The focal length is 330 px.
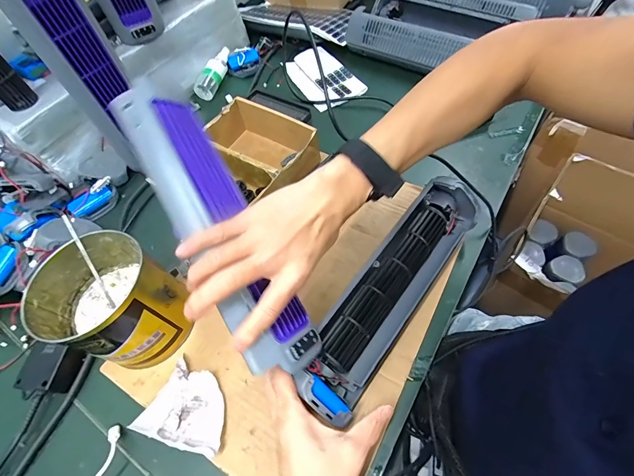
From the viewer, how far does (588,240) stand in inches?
34.34

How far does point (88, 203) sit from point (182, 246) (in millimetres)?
361

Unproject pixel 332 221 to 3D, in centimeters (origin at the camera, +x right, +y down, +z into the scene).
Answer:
(1.4, -1.4, 28.4)

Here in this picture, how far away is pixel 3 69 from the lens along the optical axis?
47.3 centimetres

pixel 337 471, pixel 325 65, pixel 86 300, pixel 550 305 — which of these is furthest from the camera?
pixel 325 65

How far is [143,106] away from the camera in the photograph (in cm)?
29.4

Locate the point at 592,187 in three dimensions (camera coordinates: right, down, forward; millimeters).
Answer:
(682, -126, 814)

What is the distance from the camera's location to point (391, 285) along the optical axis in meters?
0.368

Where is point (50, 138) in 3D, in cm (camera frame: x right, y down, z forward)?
(-43.1, -16.1, 53.1)

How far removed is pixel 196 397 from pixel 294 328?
172 mm

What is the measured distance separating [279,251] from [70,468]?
1.129ft

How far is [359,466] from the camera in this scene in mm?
264

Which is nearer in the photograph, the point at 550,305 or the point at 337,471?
the point at 337,471

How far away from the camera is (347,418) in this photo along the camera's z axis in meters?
0.312

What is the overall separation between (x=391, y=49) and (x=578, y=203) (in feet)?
2.074

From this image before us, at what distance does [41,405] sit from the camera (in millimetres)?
381

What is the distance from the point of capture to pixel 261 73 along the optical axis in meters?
0.697

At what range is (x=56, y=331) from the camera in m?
0.342

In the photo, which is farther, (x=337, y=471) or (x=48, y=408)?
(x=48, y=408)

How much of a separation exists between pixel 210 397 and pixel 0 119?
528 millimetres

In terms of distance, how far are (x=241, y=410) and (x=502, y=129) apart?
586 millimetres

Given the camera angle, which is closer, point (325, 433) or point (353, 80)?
point (325, 433)

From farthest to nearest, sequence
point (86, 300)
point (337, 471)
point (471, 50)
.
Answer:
point (86, 300), point (471, 50), point (337, 471)
